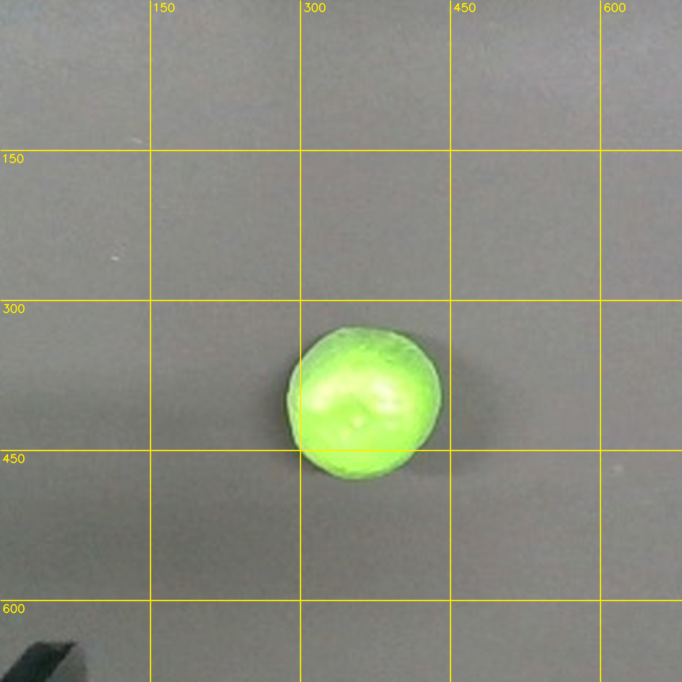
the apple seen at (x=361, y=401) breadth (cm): 7.6
